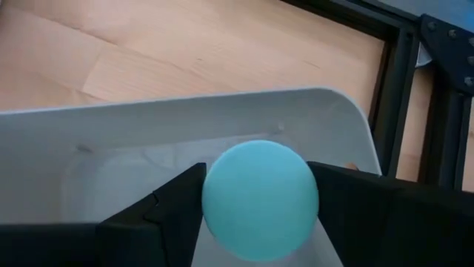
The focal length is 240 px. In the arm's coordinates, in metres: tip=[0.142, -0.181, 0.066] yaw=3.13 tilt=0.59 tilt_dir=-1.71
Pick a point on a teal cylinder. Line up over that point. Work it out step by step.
Teal cylinder: at (259, 199)
Spot straight below the gripper: (260, 174)
Offset right in the image ≈ -0.004 m
Offset up in the image ≈ -0.010 m
Image right, in the arm's axes = (cos(yaw), sin(yaw)) = (cos(3.13), sin(3.13)) = (-1.000, 0.012)
Image up, in the arm's axes = (-sin(yaw), cos(yaw)) = (-0.012, -1.000)
Move = offset right × image right + offset up × image up = -0.004 × (-1.000, 0.012) + (-0.010) × (-0.012, -1.000) = (0.004, 0.010) m
Target = tip + move = (0.142, -0.181) + (0.004, 0.010) = (0.146, -0.171) m
Length of the move = √(0.004² + 0.010²) = 0.011 m
Lined up before moving (within 0.02 m)? 0.011 < 0.02, so yes
